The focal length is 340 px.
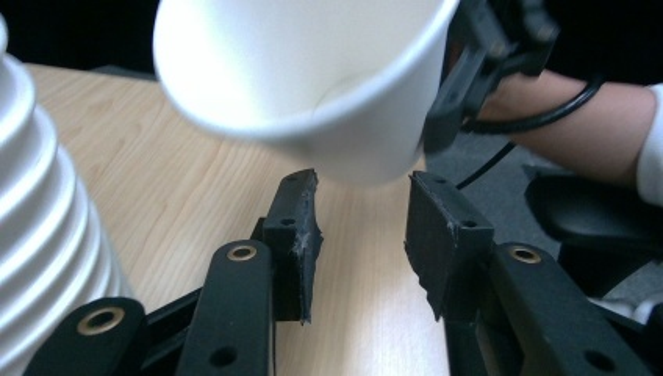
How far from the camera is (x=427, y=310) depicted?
26.9 cm

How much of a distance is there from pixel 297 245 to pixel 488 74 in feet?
0.360

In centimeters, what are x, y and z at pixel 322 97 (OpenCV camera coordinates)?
(-0.4, -4.2, 15.9)

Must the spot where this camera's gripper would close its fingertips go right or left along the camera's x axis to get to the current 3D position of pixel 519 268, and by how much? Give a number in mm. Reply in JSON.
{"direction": "right", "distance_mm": 28}

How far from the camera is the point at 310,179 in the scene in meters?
0.114

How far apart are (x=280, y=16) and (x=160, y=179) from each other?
26.8 centimetres

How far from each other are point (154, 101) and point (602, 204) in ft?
1.819

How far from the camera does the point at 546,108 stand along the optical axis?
0.919 feet

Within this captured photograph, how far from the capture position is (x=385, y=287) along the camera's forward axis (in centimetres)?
28.1

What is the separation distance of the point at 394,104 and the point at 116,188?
1.086 feet

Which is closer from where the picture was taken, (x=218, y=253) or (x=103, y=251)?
(x=218, y=253)

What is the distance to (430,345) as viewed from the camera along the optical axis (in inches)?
9.79

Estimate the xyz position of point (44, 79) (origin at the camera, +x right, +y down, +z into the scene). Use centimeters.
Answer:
(-40.5, -15.4, 47.5)

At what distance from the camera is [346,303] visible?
0.267 meters

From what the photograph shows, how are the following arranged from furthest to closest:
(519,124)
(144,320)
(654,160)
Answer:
(654,160), (519,124), (144,320)

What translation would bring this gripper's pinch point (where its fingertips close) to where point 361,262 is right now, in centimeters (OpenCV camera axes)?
(1.7, 5.7, 18.3)

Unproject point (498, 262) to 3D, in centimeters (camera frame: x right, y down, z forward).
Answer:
(3.5, 1.6, 7.1)

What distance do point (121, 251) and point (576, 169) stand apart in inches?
17.67

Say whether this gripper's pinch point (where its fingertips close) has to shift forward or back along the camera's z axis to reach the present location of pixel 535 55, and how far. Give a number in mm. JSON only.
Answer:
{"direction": "forward", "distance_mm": 26}

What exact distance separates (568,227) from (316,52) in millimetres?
323

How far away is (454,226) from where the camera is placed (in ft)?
0.254

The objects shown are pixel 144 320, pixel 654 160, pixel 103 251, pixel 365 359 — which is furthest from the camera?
pixel 654 160

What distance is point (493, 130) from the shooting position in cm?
26.9

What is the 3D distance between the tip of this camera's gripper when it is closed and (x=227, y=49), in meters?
0.080

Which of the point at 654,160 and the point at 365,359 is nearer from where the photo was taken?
the point at 365,359

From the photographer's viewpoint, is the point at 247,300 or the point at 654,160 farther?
the point at 654,160

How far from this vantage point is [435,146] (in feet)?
0.423
